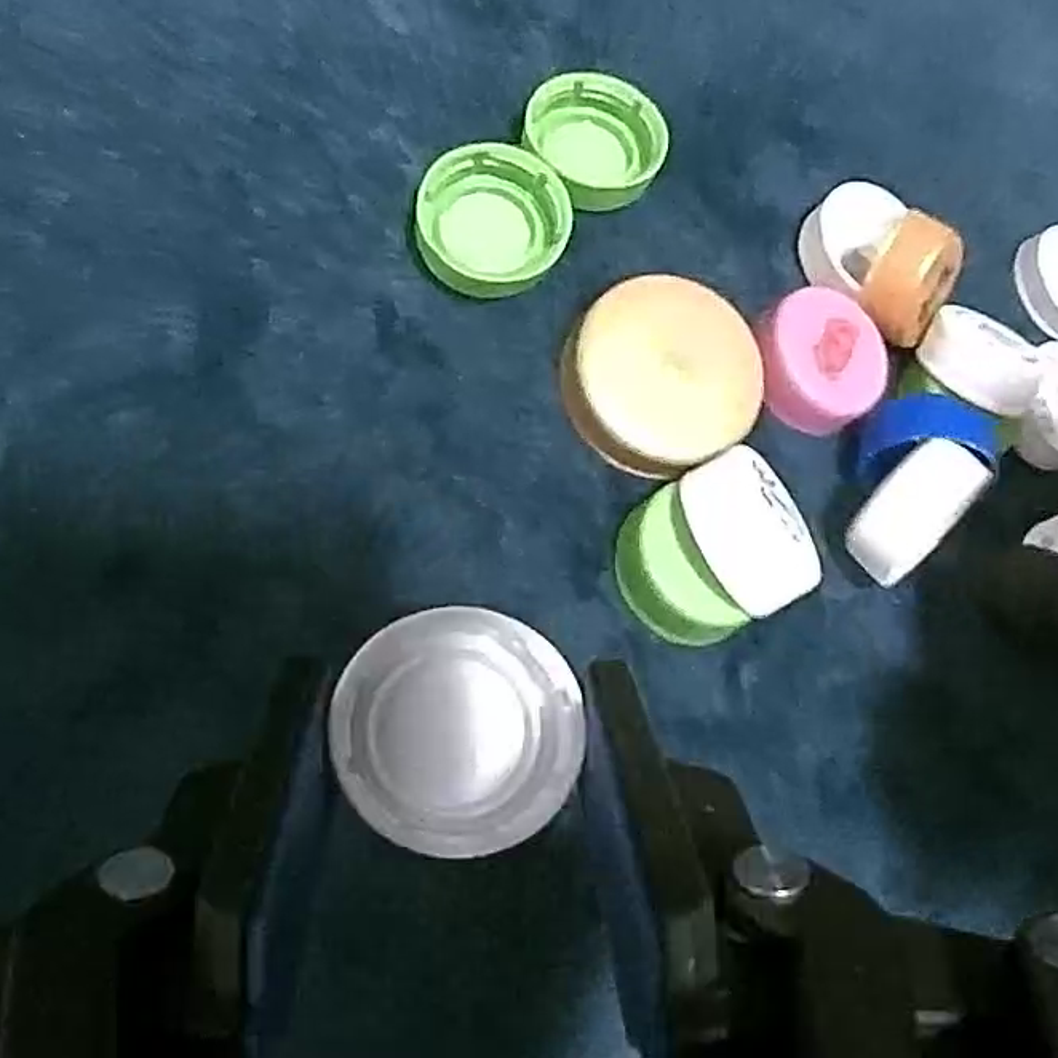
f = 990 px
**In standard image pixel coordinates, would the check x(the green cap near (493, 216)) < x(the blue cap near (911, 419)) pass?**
yes

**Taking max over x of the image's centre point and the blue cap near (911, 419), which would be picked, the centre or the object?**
the object

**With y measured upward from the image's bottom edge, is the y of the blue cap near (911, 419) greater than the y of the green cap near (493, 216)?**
no

